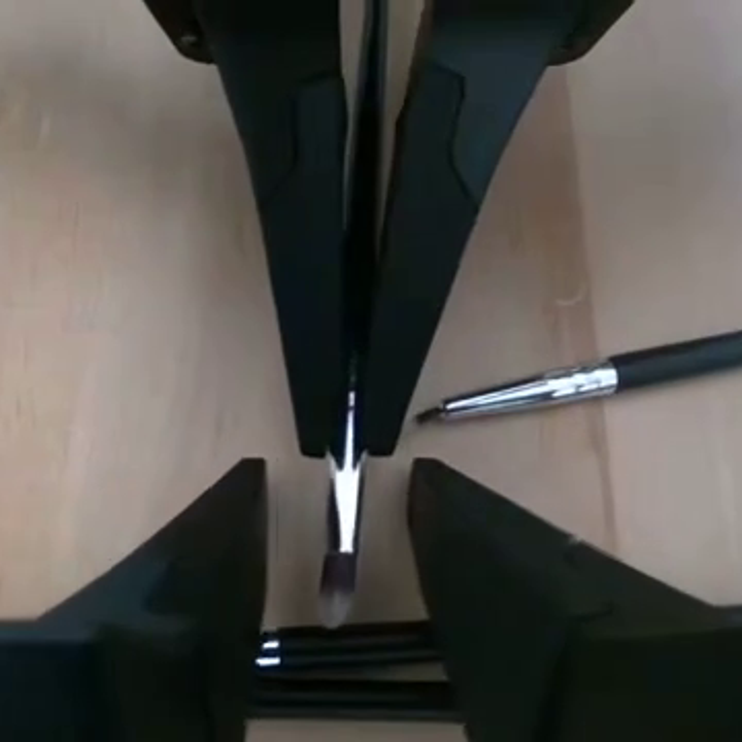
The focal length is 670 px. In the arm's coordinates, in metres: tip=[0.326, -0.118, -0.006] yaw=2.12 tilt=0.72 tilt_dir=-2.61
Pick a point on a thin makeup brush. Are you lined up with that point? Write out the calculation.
Thin makeup brush: pixel (343, 464)
Spot straight below the gripper: (343, 493)
Error right in the image ≈ -0.001 m
Error up in the image ≈ 0.002 m
Image right, in the arm's axes = (cos(yaw), sin(yaw)) = (cos(2.12), sin(2.12)) = (-0.522, 0.853)
Image up, in the arm's axes = (-sin(yaw), cos(yaw)) = (-0.853, -0.522)
Move = error right × image right + error up × image up = -0.001 × (-0.522, 0.853) + 0.002 × (-0.853, -0.522) = (-0.001, -0.002) m
Target = tip + move = (0.326, -0.118) + (-0.001, -0.002) = (0.325, -0.120) m
Length of the move = √((-0.001)² + (-0.002)²) = 0.002 m
Lined up (within 0.02 m)? 0.002 < 0.02, so yes
